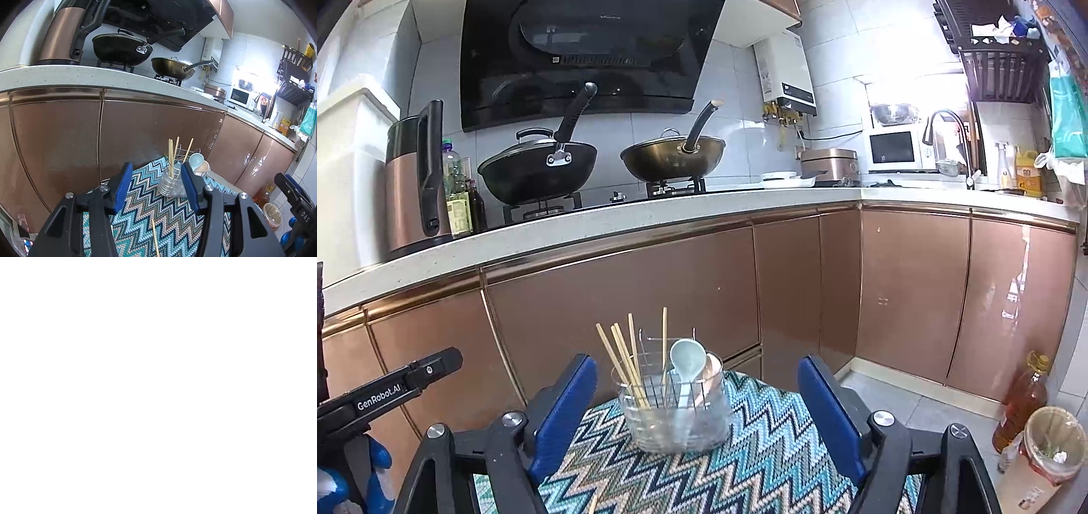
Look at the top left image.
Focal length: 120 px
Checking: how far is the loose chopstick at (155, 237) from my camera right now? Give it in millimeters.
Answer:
Around 222 mm.
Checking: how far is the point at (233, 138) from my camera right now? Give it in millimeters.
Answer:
Around 1043 mm.
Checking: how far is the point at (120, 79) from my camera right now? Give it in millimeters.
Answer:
Around 283 mm.
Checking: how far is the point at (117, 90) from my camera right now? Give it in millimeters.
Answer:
Around 298 mm.
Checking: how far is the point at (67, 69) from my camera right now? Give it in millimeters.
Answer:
Around 182 mm.
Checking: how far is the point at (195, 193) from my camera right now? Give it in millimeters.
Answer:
Around 75 mm.
